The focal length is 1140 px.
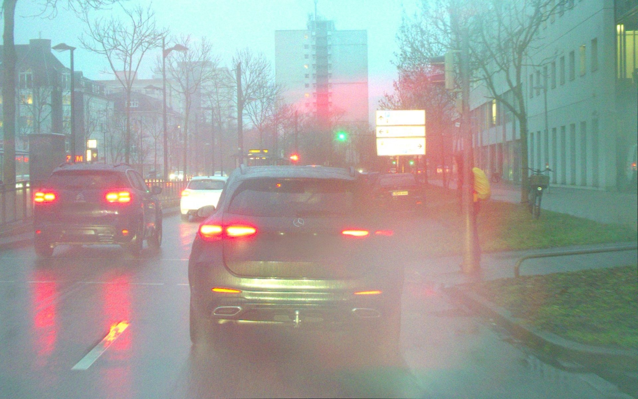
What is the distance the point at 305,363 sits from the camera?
8866 millimetres

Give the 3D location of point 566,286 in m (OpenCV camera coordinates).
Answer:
(2.95, 1.06, 13.43)

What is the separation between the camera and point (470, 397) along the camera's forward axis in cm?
850

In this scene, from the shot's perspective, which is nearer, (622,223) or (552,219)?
(622,223)

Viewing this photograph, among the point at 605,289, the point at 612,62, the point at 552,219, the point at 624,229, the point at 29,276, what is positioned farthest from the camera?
the point at 612,62

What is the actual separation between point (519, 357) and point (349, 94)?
178 feet

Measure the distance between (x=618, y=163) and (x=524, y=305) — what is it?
121 feet

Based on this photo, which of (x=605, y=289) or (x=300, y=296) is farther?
(x=605, y=289)

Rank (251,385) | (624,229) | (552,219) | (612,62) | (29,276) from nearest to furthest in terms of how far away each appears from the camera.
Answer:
(251,385)
(29,276)
(624,229)
(552,219)
(612,62)

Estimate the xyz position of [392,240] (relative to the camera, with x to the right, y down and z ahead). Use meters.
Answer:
(0.60, 0.36, 9.08)

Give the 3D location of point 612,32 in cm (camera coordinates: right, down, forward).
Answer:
(1249, -682, 4810)

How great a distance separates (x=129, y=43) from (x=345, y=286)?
107 feet

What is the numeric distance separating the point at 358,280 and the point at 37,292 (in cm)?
1126

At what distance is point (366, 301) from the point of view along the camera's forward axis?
896 cm

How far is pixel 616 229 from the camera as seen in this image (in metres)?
21.3

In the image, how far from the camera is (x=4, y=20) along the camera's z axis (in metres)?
24.7

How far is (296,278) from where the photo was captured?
8.99 meters

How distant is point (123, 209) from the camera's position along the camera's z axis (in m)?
19.2

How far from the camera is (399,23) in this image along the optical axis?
208 feet

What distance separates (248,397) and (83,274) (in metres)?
10.8

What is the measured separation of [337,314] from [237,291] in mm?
812

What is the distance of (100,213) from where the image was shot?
1911 centimetres

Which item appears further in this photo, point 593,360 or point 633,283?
point 633,283
